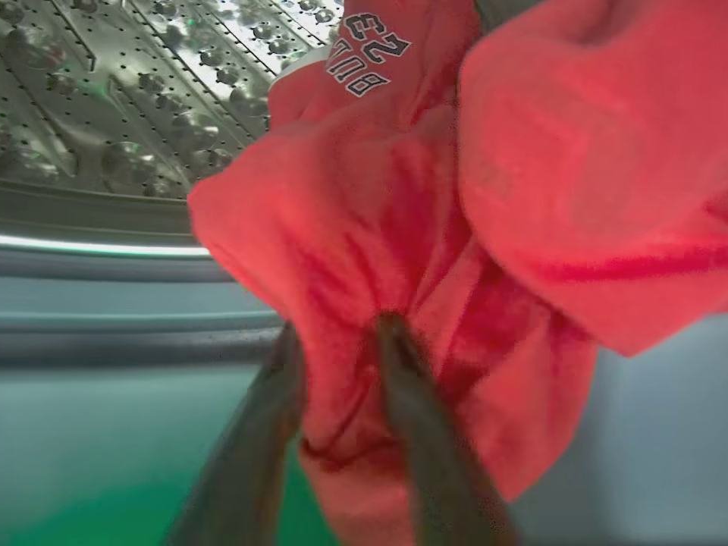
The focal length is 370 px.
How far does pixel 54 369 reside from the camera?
3.81 inches

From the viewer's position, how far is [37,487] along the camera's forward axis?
0.087 meters

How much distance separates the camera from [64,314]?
10.3 centimetres

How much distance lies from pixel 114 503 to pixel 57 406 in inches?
1.19

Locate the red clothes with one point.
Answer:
[389, 228]

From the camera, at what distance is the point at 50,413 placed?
9.3 cm

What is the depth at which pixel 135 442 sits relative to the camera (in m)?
0.101

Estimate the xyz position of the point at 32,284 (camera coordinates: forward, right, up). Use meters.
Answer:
(0.101, -0.097, -0.004)

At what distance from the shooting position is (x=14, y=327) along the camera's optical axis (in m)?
0.095

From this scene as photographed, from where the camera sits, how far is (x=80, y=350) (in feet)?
0.333

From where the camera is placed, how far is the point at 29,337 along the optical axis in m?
0.097

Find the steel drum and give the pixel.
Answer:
(86, 91)

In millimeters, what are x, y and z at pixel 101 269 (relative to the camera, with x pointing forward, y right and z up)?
(111, -83, 1)

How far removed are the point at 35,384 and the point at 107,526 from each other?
0.139 ft

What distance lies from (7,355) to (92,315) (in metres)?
0.022
